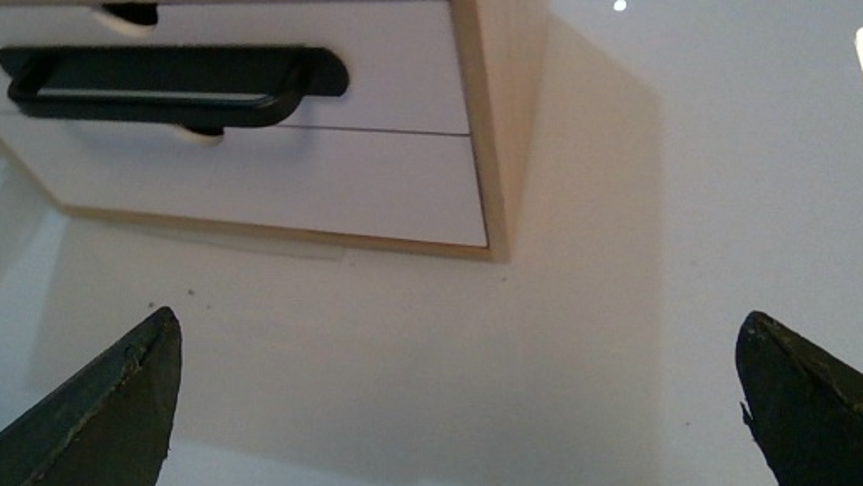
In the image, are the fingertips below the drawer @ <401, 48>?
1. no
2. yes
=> 2
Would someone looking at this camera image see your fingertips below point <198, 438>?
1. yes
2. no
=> 2
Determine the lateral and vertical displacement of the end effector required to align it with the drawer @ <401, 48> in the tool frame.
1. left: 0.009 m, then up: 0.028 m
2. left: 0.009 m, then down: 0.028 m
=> 2
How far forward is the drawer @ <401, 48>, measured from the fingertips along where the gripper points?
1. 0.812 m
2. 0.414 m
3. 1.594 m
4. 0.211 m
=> 4
